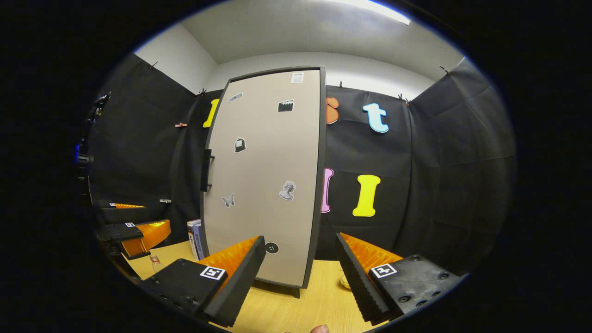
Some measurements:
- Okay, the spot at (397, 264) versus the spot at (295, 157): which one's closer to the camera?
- The spot at (397, 264)
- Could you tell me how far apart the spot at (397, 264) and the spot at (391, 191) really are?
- 90.7 centimeters
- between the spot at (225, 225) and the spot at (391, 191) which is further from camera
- The spot at (391, 191)
